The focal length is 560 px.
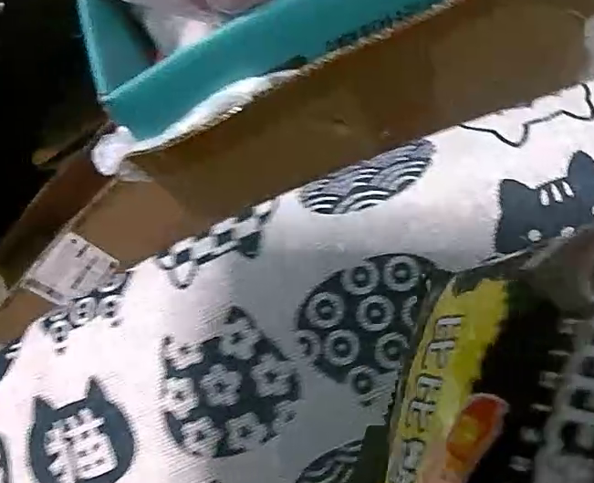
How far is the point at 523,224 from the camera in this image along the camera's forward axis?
13.7cm

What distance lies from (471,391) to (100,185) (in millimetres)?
581

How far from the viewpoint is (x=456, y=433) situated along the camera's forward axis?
71 mm

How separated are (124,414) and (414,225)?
9.9 cm

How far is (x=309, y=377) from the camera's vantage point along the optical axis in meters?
0.144

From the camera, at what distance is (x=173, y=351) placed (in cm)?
15.5

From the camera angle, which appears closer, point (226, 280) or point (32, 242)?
point (226, 280)

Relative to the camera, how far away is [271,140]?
324 mm

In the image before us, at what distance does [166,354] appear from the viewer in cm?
15.5

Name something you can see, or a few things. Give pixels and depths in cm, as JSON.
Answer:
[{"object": "cat-print tablecloth", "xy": [170, 341], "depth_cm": 15.6}, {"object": "black snack bag", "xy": [580, 414], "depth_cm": 5.4}]

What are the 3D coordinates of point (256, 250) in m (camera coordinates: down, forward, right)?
(0.002, 0.156, -0.011)

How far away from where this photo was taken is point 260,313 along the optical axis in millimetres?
150

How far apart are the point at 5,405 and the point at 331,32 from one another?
0.728ft

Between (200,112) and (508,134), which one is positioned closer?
(508,134)

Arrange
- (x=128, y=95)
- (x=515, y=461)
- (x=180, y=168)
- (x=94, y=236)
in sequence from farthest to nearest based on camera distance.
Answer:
1. (x=94, y=236)
2. (x=180, y=168)
3. (x=128, y=95)
4. (x=515, y=461)

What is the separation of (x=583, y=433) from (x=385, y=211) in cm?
9.9

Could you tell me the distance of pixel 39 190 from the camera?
0.601 meters

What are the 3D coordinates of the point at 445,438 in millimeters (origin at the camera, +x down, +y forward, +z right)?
(27, 72, 20)
